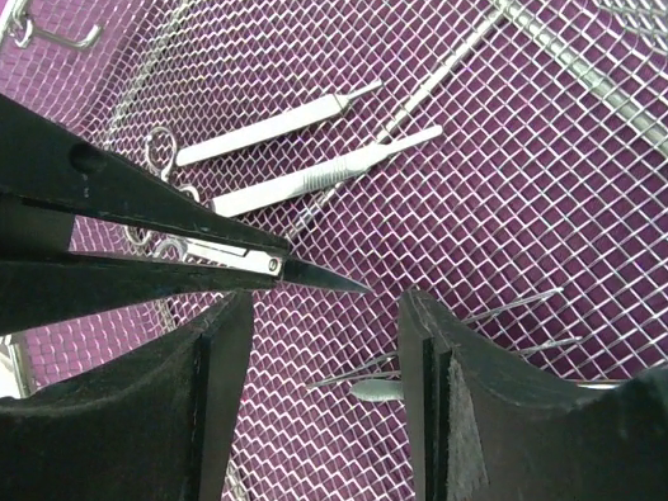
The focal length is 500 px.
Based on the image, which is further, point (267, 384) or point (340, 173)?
point (267, 384)

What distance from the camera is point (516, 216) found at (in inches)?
5.94

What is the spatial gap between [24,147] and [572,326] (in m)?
0.149

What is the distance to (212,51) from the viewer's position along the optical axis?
25.0 centimetres

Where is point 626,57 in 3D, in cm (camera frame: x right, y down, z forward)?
(8.2, -5.4, 13.5)

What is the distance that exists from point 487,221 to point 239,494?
16.0 cm

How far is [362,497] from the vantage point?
181mm

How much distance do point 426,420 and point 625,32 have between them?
0.118 m

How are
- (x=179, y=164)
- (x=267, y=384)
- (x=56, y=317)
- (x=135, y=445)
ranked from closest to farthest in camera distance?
1. (x=135, y=445)
2. (x=56, y=317)
3. (x=267, y=384)
4. (x=179, y=164)

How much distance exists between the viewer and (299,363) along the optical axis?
0.204 m

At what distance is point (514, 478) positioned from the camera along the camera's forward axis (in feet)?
0.189

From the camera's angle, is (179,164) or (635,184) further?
(179,164)

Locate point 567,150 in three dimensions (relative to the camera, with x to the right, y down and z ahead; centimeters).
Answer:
(6.8, -2.9, 14.3)

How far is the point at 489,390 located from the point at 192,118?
8.90 inches

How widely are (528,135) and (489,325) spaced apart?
6.0 cm

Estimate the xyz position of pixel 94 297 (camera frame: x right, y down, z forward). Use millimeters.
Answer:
(-65, 13, 138)

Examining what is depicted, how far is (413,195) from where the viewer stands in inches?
6.89

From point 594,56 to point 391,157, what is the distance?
7.2cm

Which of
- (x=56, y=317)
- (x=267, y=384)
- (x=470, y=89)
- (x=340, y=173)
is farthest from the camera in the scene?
(x=267, y=384)

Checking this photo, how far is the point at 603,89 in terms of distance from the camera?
0.139 m

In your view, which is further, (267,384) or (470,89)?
(267,384)

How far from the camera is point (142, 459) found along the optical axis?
0.067m

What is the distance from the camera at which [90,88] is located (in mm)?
297
